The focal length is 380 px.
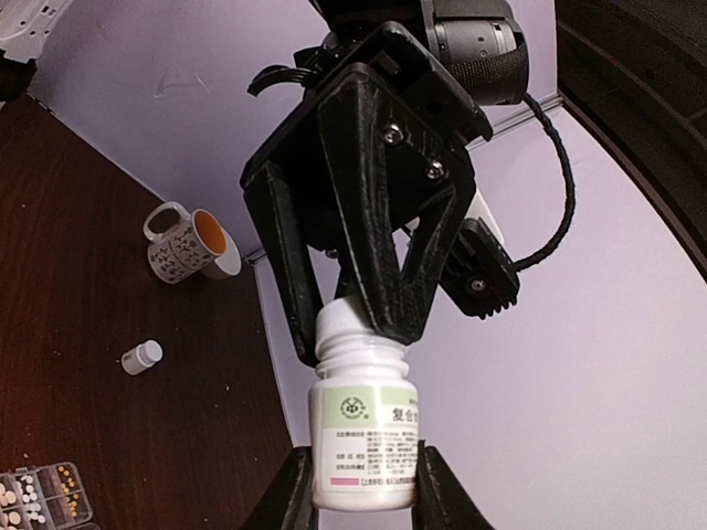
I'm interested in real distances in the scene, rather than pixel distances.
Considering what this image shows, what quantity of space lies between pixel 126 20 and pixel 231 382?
25.95 inches

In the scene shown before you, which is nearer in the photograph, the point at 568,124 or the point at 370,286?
the point at 370,286

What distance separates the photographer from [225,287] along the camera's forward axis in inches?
30.89

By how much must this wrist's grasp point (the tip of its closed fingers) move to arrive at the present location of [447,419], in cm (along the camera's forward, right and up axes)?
(57.3, 17.0, -24.7)

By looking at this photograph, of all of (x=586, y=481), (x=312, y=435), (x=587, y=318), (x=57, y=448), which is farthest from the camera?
(x=587, y=318)

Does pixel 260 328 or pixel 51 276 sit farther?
pixel 260 328

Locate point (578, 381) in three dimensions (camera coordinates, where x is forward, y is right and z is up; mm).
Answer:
(599, 414, -225)

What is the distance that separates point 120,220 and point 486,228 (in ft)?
1.930

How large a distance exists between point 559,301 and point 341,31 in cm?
66.8

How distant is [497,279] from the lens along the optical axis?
0.598 feet

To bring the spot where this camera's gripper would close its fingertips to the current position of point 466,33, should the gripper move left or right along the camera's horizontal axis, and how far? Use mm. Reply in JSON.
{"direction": "right", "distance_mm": 58}

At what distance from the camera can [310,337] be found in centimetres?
10.8

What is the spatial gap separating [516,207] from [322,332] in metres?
0.797

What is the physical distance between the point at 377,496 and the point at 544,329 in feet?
2.291

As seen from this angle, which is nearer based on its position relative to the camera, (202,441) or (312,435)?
(312,435)

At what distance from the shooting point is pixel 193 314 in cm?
63.1

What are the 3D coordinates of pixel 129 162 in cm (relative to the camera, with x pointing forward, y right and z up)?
(65.0, -46.7, 20.3)

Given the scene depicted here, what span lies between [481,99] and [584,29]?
3.533 meters

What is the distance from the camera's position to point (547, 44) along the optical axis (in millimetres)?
692

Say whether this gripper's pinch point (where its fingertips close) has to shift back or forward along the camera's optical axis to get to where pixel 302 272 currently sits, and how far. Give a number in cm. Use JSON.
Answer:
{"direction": "forward", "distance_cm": 2.7}

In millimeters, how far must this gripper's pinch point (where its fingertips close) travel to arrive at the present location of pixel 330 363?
30

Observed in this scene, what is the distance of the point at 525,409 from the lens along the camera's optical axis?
0.618 m

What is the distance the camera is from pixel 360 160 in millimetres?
103

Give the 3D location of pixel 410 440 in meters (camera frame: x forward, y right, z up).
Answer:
(0.083, 0.013, -0.043)

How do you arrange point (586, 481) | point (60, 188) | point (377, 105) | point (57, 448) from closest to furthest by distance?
point (377, 105)
point (57, 448)
point (60, 188)
point (586, 481)

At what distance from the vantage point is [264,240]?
128mm

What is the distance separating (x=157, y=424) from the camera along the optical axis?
0.431m
